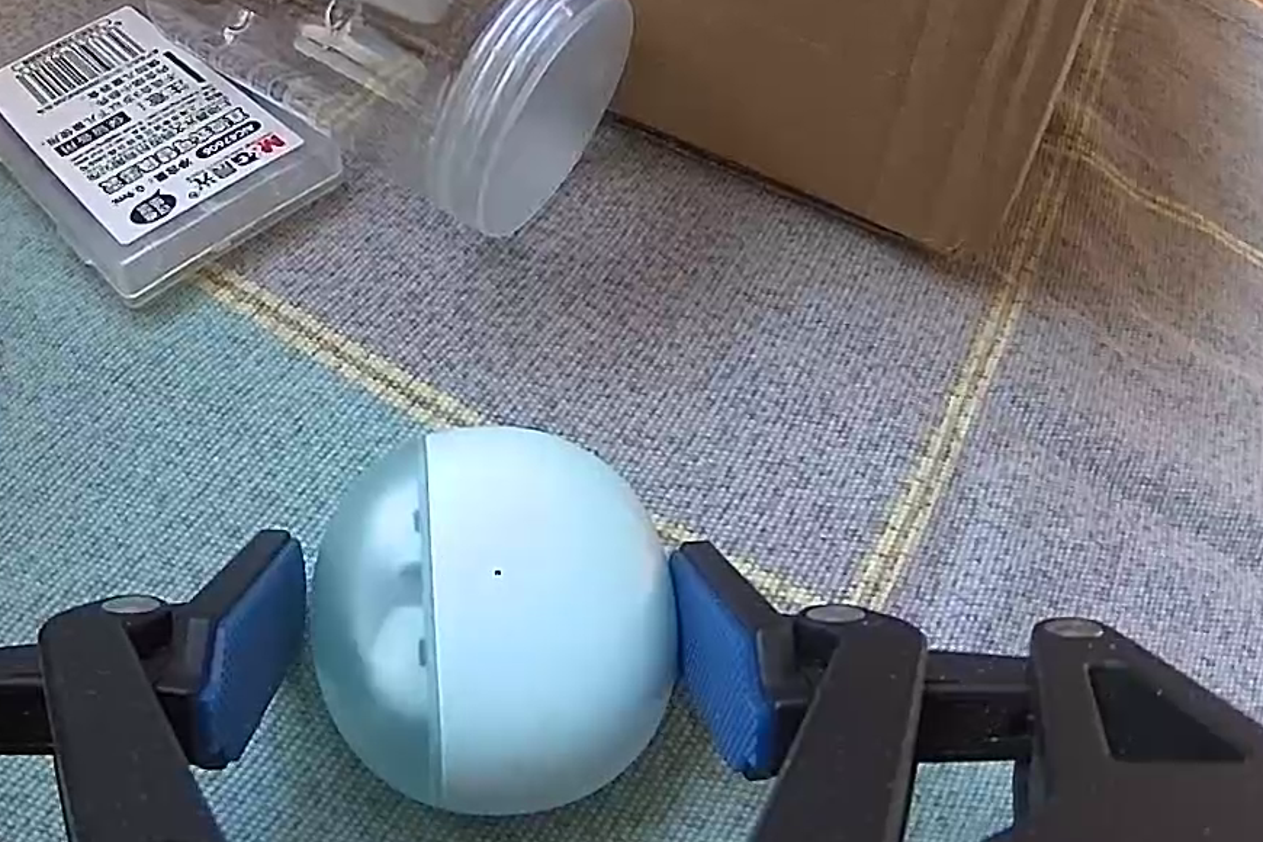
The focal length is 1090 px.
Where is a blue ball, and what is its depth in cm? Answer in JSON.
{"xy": [497, 632], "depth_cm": 11.9}
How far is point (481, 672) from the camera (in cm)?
11.7
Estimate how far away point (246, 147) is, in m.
0.217
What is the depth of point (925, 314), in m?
0.205
